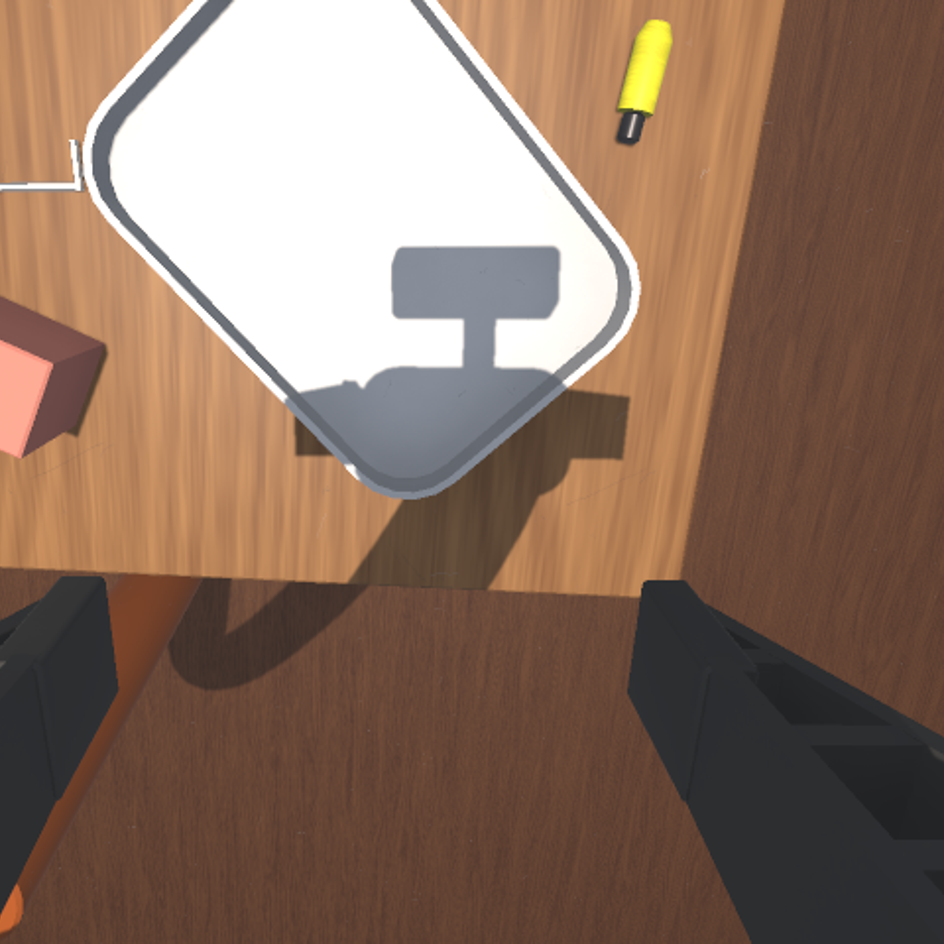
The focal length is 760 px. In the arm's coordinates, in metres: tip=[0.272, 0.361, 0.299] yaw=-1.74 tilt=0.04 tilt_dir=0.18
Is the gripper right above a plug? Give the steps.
Plug: pixel (644, 79)
Spot straight below the gripper: (384, 345)
Error right in the image: about 0.124 m
Error up in the image: about 0.130 m
Image right, in the arm's axes = (cos(yaw), sin(yaw)) = (cos(-1.74), sin(-1.74)) = (-0.168, -0.986)
Image up, in the arm's axes = (-sin(yaw), cos(yaw)) = (0.986, -0.168)
Move = error right * image right + error up * image up = 0.124 * (-0.168, -0.986) + 0.130 * (0.986, -0.168) = (0.107, -0.144) m
New position = tip + move = (0.272, 0.361) + (0.107, -0.144) = (0.379, 0.217) m
Length of the move = sqrt(0.107^2 + (-0.144)^2) = 0.179 m
Lined up (within 0.02 m)? 0.179 >= 0.02, so no
